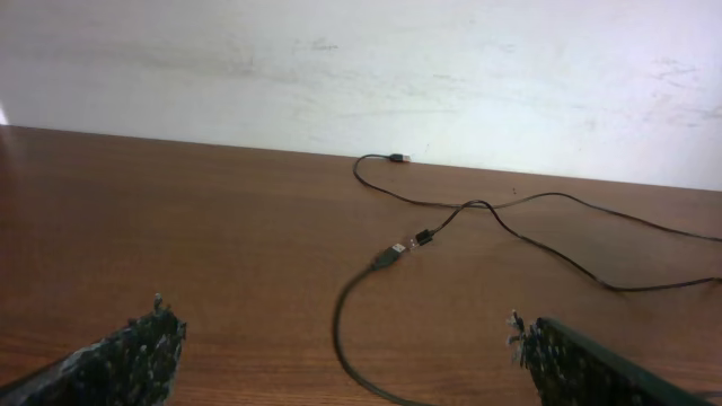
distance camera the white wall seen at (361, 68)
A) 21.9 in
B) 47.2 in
A
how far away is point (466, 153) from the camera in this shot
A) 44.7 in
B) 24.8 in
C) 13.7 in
B
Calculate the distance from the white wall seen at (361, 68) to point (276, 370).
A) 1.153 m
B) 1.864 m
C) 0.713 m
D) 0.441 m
D
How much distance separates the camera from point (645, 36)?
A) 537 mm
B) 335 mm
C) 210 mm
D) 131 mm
A
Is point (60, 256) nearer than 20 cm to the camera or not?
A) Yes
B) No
B
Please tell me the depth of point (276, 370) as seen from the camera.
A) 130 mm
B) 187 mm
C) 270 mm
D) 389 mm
C
